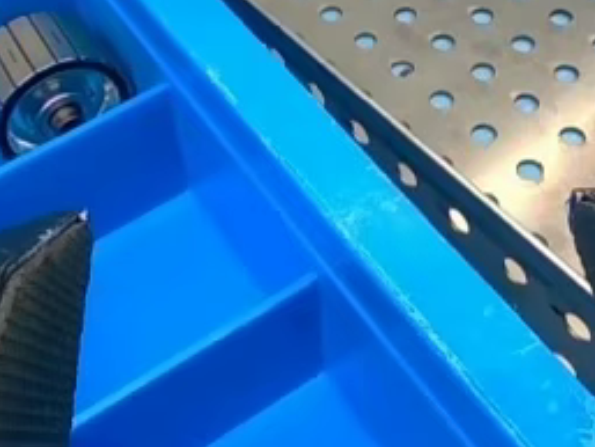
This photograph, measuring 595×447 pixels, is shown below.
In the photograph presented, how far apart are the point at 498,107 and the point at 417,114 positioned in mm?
21

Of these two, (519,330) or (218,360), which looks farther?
(218,360)

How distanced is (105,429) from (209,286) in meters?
0.053

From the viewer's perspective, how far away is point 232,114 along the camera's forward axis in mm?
162

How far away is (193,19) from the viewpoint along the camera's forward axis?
0.174 metres

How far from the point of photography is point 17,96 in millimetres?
197

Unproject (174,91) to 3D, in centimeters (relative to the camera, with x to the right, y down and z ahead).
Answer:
(-2.5, -2.7, 18.5)

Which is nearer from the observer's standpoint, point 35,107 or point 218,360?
point 218,360

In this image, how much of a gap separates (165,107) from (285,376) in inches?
2.37

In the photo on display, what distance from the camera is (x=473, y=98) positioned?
241 millimetres

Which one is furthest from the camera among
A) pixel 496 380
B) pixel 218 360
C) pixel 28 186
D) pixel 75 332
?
pixel 28 186

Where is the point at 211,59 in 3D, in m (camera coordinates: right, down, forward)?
(-0.016, -0.031, 0.167)

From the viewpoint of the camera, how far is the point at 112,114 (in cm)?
18.5

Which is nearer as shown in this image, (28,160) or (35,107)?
(28,160)

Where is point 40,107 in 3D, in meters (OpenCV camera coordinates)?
(-0.059, -0.026, 0.204)

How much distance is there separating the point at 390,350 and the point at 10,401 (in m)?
0.078

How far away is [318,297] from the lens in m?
0.164

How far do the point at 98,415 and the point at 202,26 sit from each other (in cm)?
7.3

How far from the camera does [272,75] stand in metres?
0.164

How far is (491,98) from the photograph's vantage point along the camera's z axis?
24.1 cm

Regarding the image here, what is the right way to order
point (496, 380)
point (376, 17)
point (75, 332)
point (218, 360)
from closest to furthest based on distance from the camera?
point (75, 332) < point (496, 380) < point (218, 360) < point (376, 17)

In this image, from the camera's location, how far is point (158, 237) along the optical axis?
0.684 ft

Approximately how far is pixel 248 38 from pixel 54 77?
2.12 inches
